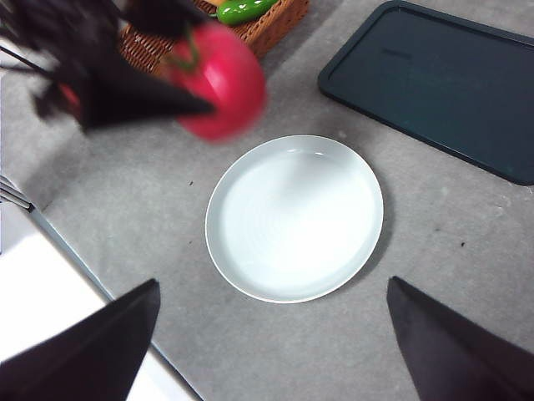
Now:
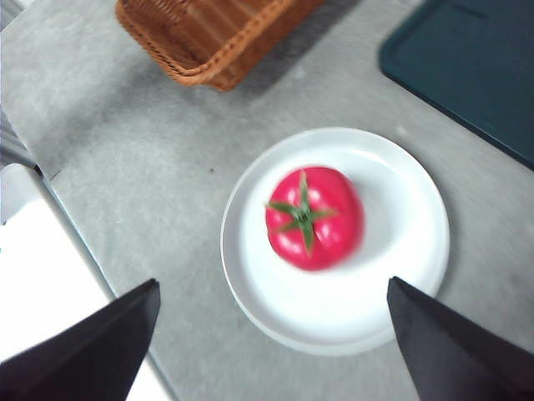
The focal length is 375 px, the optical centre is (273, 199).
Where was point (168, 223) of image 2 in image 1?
[157, 230]
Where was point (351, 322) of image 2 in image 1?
[319, 280]
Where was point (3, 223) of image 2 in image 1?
[1, 253]
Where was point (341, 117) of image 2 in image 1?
[294, 129]
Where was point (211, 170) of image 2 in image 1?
[191, 183]
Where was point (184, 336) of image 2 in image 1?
[180, 319]
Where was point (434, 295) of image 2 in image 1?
[380, 249]
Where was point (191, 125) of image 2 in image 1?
[170, 149]
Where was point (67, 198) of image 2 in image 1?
[60, 223]
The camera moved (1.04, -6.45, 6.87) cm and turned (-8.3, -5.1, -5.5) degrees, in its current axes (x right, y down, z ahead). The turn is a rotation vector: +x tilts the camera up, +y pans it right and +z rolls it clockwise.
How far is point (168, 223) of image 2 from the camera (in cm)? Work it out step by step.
Match in image 1: (157, 230)
Lens distortion: small
Corrected for the turn = (157, 230) rotated by (8.3, 5.1, 5.5) degrees = (193, 166)
Parallax in y = 166 - 223 = -57 px
Pixels from centre = 166 - 199 = -33 px
Depth = (focal length * move down - pixels from centre * move ahead) / parallax = (375 * (-6.45) - (-33) * 6.87) / (-57) = (-2418.75 - (-226.71)) / (-57) = -2192.04 / (-57) = 38.5 cm
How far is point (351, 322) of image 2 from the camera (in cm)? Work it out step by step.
Match in image 1: (319, 280)
Lens distortion: small
Corrected for the turn = (319, 280) rotated by (8.3, 5.1, 5.5) degrees = (347, 231)
Parallax in y = 231 - 322 = -91 px
Pixels from centre = 231 - 199 = 32 px
Depth = (focal length * move down - pixels from centre * move ahead) / parallax = (375 * (-6.45) - 32 * 6.87) / (-91) = (-2418.75 - 219.84) / (-91) = -2638.59 / (-91) = 29.0 cm
